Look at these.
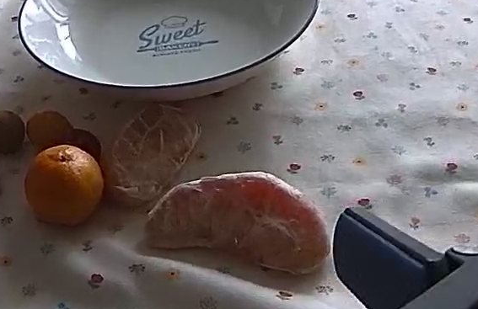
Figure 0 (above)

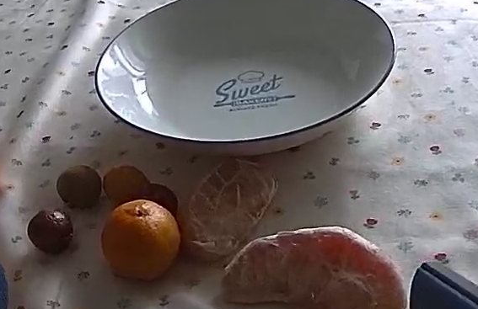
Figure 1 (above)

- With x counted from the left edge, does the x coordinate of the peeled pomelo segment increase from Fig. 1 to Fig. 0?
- no
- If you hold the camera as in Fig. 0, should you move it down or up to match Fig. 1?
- up
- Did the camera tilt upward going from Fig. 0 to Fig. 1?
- yes
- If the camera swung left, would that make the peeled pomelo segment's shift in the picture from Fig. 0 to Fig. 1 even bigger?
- yes
